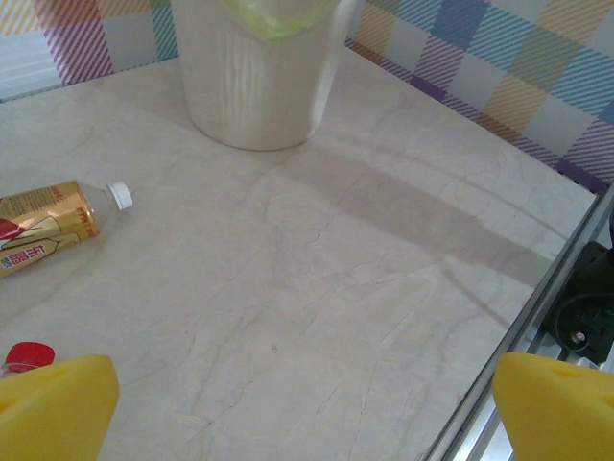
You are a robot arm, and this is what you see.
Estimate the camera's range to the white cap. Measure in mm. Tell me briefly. The white cap sits 416 mm from the camera.
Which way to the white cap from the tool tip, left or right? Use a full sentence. To center on the white cap, the arm must translate left.
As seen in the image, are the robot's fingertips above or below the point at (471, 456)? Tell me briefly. The robot's fingertips appear above the point at (471, 456) in the image.
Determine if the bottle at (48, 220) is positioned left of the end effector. yep
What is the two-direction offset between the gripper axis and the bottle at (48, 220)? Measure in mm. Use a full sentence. It's 248 mm left and 78 mm down in the gripper's frame.
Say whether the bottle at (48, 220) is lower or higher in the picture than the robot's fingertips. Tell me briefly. In the picture, the bottle at (48, 220) appears higher than the robot's fingertips.
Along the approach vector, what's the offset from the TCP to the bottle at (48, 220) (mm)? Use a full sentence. For the fingertips to be even with the bottle at (48, 220), the arm must advance 265 mm.
